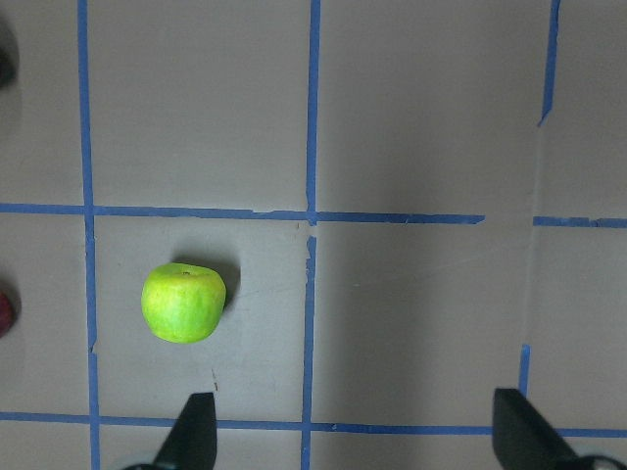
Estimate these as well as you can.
Which side of centre, left or right, is the only one the green apple at x=183, y=296 is present in?
A. left B. right

A. left

Suppose this picture is shown in an ordinary, unmirrored preview. Does the red apple at x=7, y=317 appear on the left or right side of the green apple at x=183, y=296?
A. right B. left

B. left

To get the red apple at x=7, y=317 more centred, should the arm rotate the camera a bit right?
A. no B. yes

A. no

